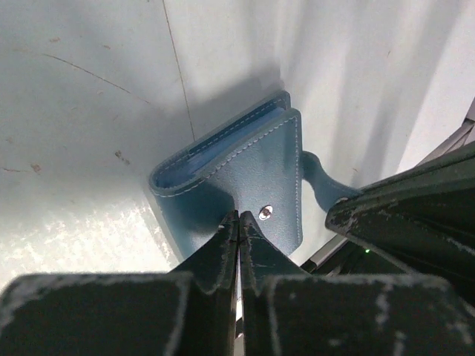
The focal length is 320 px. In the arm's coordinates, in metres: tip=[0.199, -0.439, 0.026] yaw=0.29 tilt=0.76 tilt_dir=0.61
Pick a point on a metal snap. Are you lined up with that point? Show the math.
Metal snap: at (266, 213)
Going straight down, the gripper lands at: (215, 201)
Offset right in the picture ≈ 0.019 m
Offset up in the picture ≈ -0.009 m
Picture right, in the arm's axes = (cos(yaw), sin(yaw)) = (cos(0.29), sin(0.29)) = (0.958, 0.286)
Picture up, in the arm's axes = (-sin(yaw), cos(yaw)) = (-0.286, 0.958)
Move = offset right * picture right + offset up * picture up = 0.019 * (0.958, 0.286) + (-0.009) * (-0.286, 0.958) = (0.021, -0.003) m
New position = tip + move = (0.199, -0.439) + (0.021, -0.003) = (0.220, -0.442) m
Distance to move = sqrt(0.021^2 + (-0.003)^2) = 0.021 m
Lined up (within 0.02 m)? 0.021 >= 0.02, so no
